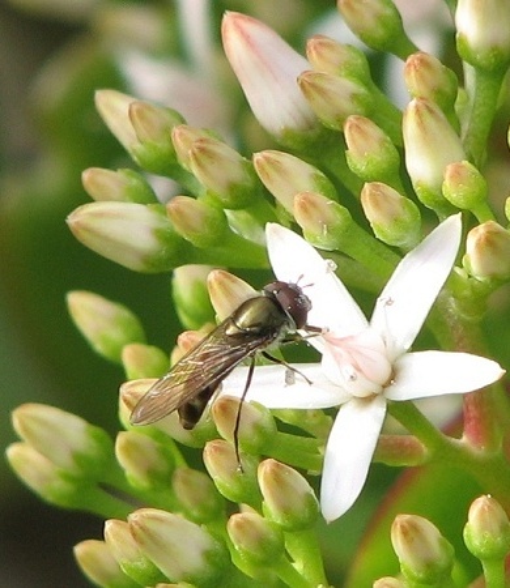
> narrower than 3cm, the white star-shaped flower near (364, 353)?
Yes
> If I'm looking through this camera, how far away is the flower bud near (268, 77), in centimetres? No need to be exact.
9cm
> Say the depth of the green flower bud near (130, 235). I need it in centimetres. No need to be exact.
9cm
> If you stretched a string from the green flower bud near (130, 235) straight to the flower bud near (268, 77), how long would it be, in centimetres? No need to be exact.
1cm
